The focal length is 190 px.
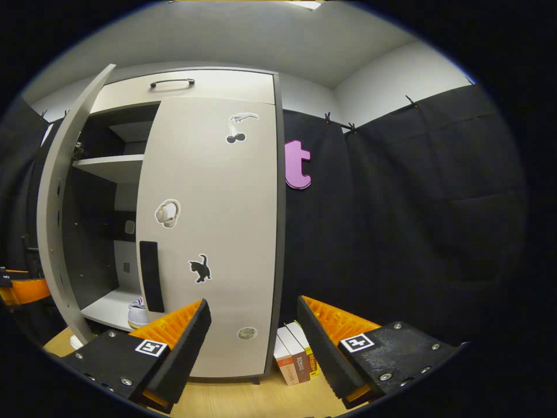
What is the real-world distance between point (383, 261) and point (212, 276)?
0.774 meters

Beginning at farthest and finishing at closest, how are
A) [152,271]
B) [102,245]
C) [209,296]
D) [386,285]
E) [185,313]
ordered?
[386,285] > [102,245] > [209,296] > [152,271] > [185,313]

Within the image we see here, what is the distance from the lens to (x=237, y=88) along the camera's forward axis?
0.333 metres

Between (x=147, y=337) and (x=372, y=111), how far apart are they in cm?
184.6

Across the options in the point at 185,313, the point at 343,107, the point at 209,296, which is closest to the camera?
the point at 185,313

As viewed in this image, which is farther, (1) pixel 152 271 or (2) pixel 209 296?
(2) pixel 209 296

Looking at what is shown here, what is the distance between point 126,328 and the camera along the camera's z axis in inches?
9.05

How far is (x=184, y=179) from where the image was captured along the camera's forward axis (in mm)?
273

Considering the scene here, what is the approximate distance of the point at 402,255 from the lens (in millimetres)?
658

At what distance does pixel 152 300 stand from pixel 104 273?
43.0 centimetres

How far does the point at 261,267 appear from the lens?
0.312 m

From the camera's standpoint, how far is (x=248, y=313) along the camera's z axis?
0.297 meters

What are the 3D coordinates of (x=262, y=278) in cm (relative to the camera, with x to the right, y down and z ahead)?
(-2.6, 14.4, 31.2)

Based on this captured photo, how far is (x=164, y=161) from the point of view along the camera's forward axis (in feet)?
0.856

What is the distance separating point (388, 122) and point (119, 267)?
1449 millimetres

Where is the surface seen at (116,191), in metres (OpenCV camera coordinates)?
(-0.597, -0.080, 0.486)

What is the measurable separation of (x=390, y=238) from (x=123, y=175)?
3.535ft

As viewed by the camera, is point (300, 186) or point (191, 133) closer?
point (191, 133)

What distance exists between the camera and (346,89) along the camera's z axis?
151.3 cm

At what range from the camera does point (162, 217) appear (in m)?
0.254

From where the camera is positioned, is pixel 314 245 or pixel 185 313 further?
pixel 314 245

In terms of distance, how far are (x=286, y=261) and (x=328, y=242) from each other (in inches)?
8.88

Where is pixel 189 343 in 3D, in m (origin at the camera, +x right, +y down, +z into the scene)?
(-0.050, 0.094, 0.073)
